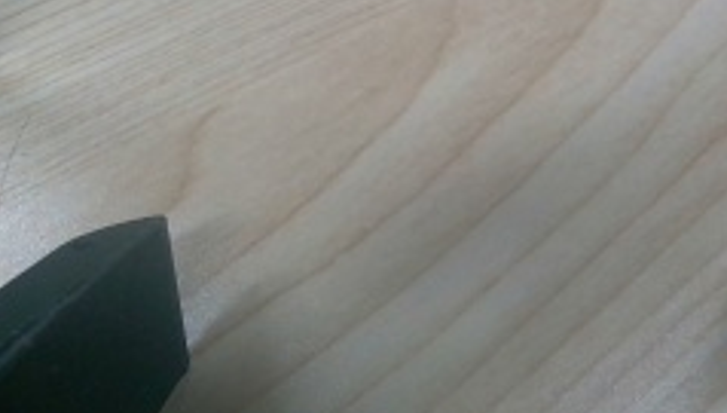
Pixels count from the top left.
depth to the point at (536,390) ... 103 millimeters
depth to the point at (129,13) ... 145 millimeters
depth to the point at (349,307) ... 113 millimeters
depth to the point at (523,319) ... 108 millimeters
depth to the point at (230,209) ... 123 millimeters
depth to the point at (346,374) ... 108 millimeters
